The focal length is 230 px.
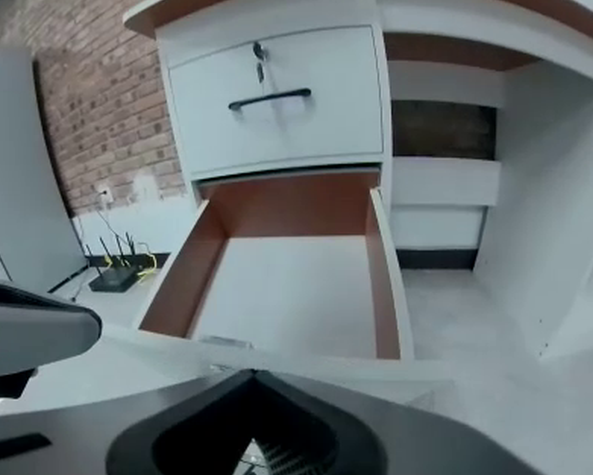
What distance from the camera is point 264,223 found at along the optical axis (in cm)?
40.1

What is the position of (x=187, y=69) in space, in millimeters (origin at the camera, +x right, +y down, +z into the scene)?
(-154, -260, 284)

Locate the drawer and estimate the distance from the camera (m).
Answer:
[294,287], 0.347 m

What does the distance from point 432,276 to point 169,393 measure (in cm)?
95.5

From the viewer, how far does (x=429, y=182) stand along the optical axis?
0.703 meters

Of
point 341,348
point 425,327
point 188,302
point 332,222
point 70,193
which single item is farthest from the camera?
point 70,193

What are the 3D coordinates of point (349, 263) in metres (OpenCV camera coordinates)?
(0.085, 0.040, 0.365)

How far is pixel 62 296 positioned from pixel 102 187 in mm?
641

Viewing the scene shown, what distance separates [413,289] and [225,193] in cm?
71.5

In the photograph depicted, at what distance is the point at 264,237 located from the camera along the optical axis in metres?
0.426

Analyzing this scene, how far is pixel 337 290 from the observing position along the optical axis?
336 millimetres

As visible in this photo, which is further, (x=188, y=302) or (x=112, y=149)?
(x=112, y=149)

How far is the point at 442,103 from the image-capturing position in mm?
669

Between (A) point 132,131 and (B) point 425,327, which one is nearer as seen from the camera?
(B) point 425,327

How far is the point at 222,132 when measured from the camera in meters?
0.320

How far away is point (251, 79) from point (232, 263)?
29.5 cm

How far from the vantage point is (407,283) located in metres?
0.806

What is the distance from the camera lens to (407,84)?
0.616 m
